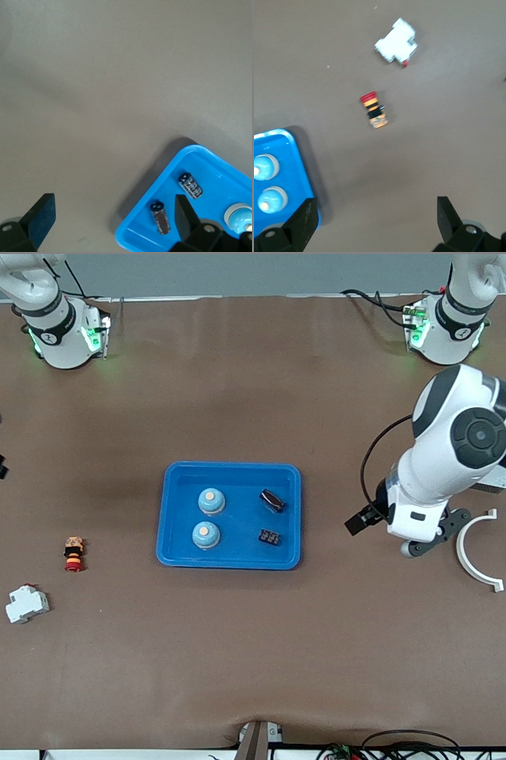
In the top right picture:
| the tray at (299, 178) camera range | 51.9 centimetres. |
| distance from camera to the surface at (452, 242) | 9.1 centimetres. |
| sensor-to-surface at (424, 219) distance | 48.6 centimetres. |
| depth reading for the surface at (400, 46) | 41.5 centimetres. |
| lens-to-surface at (464, 88) distance | 43.9 centimetres. |
| the surface at (442, 115) camera range | 45.2 centimetres. |
